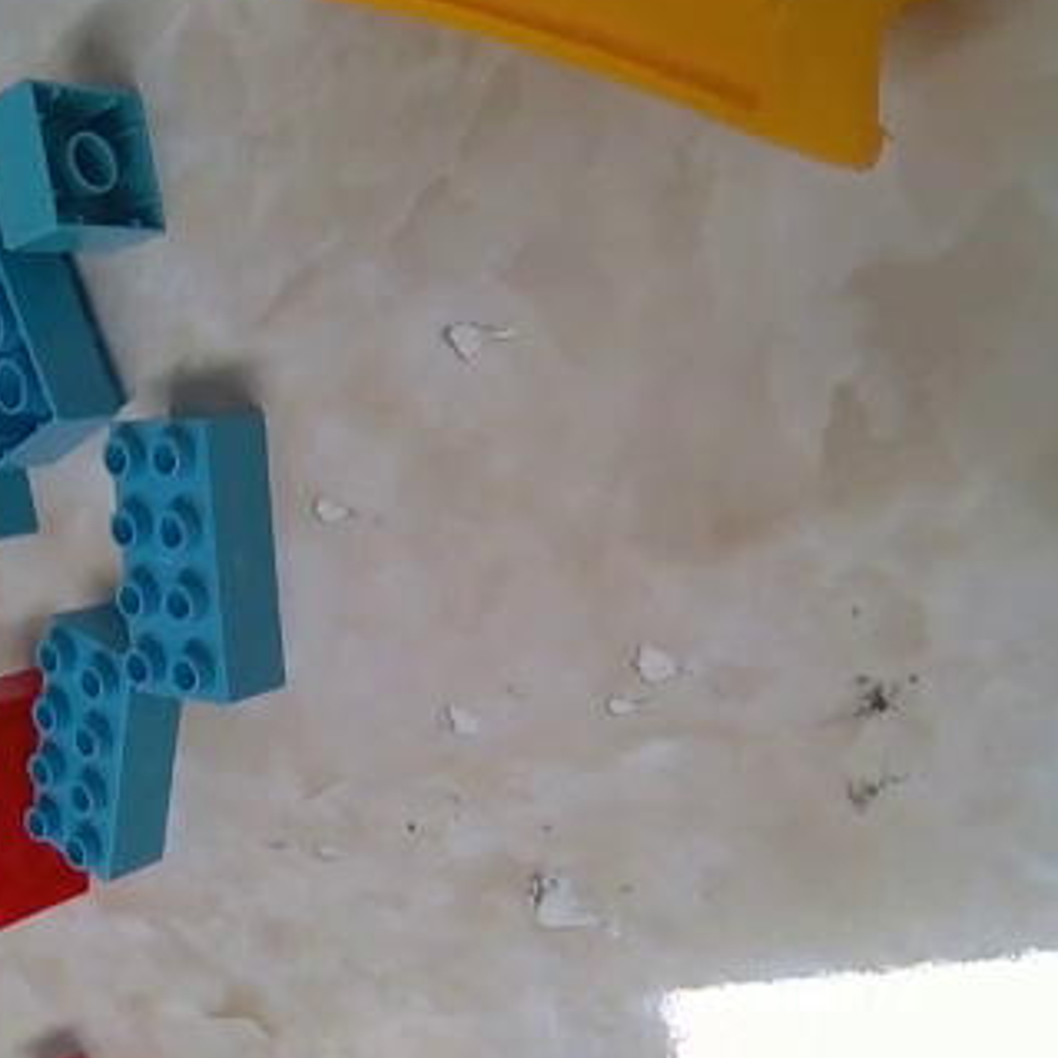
In reality, the blue lego at column 194, row 475 is 1.4 inches wide.
End to end, the blue lego at column 194, row 475 spans about 2.4 inches.
The distance between the lens and the blue brick at column 24, row 343 is 11.9 inches.
